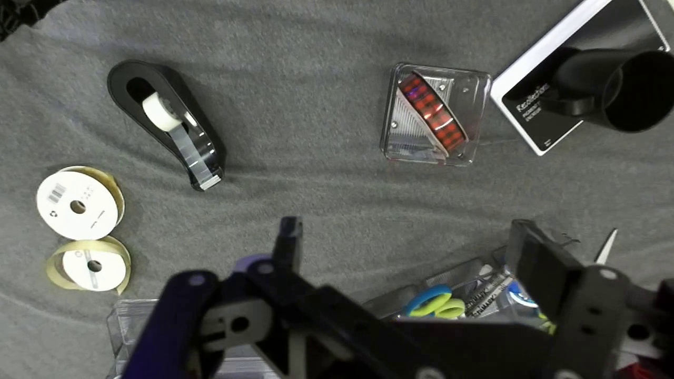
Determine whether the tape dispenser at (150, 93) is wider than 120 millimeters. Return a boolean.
false
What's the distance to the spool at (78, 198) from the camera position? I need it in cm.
roughly 50 centimeters
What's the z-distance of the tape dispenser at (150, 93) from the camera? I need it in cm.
roughly 44 centimeters
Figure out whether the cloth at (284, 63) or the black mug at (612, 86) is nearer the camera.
the black mug
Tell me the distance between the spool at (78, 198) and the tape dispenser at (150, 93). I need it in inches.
roughly 7 inches
